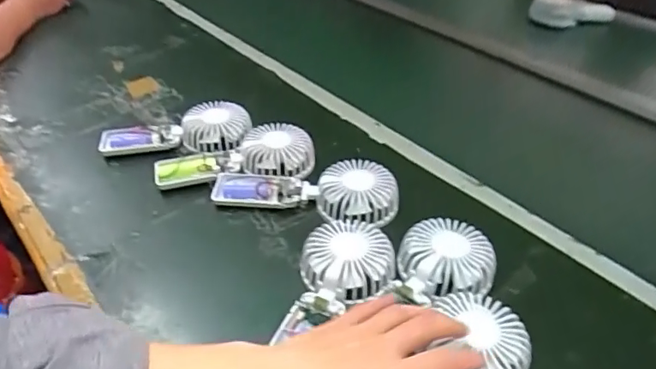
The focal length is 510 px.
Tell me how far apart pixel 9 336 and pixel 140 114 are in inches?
17.23

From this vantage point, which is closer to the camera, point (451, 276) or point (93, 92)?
point (451, 276)

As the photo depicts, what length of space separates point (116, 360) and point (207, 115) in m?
0.397

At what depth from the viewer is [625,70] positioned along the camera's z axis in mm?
1151

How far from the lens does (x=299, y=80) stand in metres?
0.751

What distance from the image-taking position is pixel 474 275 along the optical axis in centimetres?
46.1

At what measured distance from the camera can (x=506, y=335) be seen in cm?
40.3

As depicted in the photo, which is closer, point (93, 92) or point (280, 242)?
point (280, 242)

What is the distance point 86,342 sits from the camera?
29.4 cm

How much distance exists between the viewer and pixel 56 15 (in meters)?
0.863

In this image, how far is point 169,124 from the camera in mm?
657

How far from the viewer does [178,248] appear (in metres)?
0.517

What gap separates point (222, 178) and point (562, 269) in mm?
369

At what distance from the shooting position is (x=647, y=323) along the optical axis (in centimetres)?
45.0

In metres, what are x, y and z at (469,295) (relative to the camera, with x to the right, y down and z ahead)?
(0.123, 0.096, 0.440)

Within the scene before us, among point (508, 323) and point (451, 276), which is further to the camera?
point (451, 276)

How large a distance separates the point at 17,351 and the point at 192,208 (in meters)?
0.279

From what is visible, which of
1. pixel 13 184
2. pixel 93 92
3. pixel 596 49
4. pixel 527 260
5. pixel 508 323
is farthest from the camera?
pixel 596 49

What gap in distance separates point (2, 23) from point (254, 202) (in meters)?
0.680

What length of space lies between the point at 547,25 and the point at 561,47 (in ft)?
0.293

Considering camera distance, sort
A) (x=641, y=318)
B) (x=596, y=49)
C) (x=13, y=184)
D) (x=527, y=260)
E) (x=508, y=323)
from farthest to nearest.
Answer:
(x=596, y=49) → (x=13, y=184) → (x=527, y=260) → (x=641, y=318) → (x=508, y=323)

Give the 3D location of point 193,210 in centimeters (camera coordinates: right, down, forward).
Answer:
(-14.6, 2.8, 55.2)

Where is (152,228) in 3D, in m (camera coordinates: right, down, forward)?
(-0.183, 0.046, 0.533)
